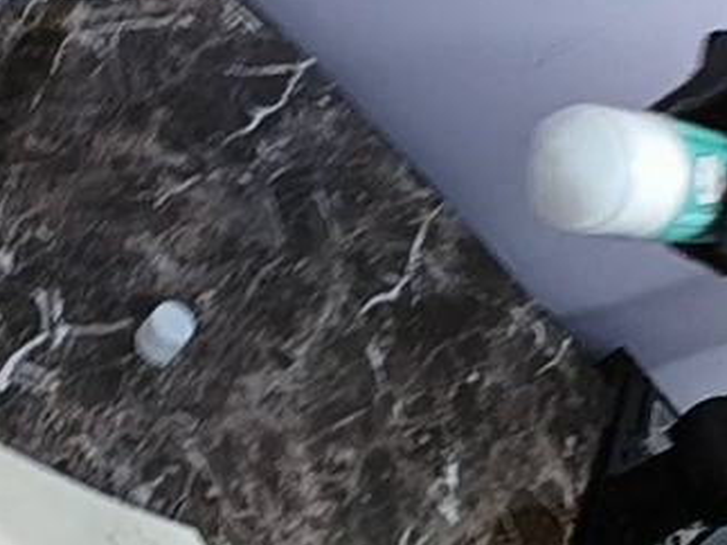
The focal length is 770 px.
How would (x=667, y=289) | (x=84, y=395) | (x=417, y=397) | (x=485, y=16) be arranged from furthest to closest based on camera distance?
(x=667, y=289), (x=485, y=16), (x=417, y=397), (x=84, y=395)

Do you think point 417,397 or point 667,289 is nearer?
point 417,397

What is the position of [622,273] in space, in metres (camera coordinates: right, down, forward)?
(0.249, -0.001, 0.718)

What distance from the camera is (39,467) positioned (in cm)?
31.4

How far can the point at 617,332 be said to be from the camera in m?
0.761

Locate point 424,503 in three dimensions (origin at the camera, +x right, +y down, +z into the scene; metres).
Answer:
(0.036, 0.139, 0.453)

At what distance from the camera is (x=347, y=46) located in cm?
73.7

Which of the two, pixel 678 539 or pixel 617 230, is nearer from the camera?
pixel 617 230

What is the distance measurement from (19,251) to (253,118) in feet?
0.799

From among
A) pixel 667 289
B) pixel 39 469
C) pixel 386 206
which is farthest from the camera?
pixel 667 289

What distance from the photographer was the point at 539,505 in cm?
52.2

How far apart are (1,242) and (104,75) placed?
17.0cm

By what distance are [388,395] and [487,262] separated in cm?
22.1

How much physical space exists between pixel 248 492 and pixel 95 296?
129 millimetres

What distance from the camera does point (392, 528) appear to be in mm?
424

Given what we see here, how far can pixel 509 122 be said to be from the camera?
0.701m

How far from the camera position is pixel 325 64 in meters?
0.752

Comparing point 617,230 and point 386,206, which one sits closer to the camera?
point 617,230

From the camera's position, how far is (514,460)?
0.535 meters

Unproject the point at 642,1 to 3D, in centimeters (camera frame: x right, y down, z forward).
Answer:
(23.6, -23.8, 61.0)

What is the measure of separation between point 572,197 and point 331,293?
1.307 feet

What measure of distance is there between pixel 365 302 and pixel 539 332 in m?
0.203

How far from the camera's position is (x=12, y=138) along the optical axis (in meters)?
0.410
